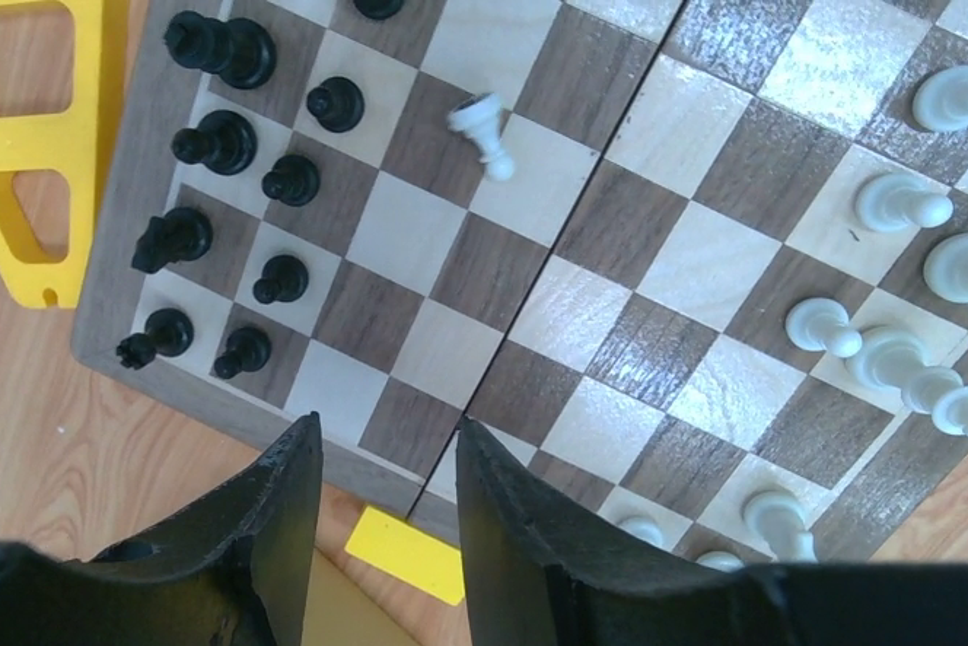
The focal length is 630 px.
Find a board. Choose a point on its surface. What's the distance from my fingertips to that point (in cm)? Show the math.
Where the fingertips would meet: at (388, 430), depth ≈ 14.9 cm
Board: at (557, 302), depth ≈ 19.8 cm
Ahead = object depth - fingertip depth = 19.8 - 14.9 = 4.9 cm
Right of the fingertips ≈ 5.3 cm
Down from the fingertips ≈ -3.4 cm
Distance = sqrt(ahead^2 + right^2 + down^2) = sqrt(4.9^2 + 5.3^2 + (-3.4)^2) = 8.0 cm
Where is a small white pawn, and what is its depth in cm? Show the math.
Pixel: (895, 203)
Edge pixels: (899, 173), (906, 228)
Size in the image = sqrt((906 - 899)^2 + (228 - 173)^2) = 55 px
True size ≈ 1.5 cm
Distance from the camera = focal length * true size / size in the image = 630 * 1.5 / 55 = 17.2 cm
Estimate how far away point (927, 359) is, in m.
0.179
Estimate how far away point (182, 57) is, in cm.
15.5
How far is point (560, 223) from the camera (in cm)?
19.0
